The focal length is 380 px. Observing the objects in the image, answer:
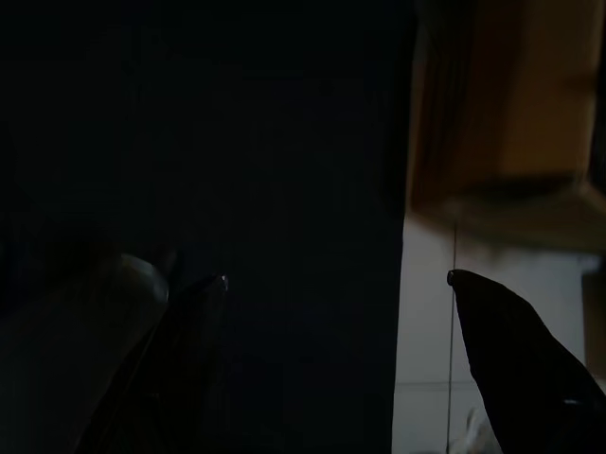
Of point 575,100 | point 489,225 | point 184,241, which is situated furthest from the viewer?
point 489,225

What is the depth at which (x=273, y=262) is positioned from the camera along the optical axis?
60.0cm

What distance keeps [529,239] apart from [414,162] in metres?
0.31

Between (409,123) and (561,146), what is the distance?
0.32 m

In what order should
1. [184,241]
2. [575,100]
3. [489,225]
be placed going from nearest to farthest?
[575,100], [184,241], [489,225]

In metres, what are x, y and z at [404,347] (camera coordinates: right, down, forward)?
(0.182, 0.224, 0.686)

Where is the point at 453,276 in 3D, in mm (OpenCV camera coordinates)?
(44, 16, 113)

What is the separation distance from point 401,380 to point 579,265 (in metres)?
0.48

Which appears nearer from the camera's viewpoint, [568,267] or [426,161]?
[426,161]

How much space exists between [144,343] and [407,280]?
654 mm

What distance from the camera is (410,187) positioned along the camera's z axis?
2.297 ft

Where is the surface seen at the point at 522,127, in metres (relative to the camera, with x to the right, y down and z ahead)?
(0.250, -0.109, 0.436)

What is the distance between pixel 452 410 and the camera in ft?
2.31

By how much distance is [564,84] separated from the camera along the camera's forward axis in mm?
409

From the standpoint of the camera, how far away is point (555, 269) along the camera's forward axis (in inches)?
31.84

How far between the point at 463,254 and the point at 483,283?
2.280 ft

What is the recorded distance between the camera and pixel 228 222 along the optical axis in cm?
57.8

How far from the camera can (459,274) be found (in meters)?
0.11

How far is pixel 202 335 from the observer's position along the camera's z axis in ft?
0.27

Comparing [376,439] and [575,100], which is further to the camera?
[376,439]

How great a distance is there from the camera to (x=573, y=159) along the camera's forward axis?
1.323 feet

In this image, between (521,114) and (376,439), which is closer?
(521,114)

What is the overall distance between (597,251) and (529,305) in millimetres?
893
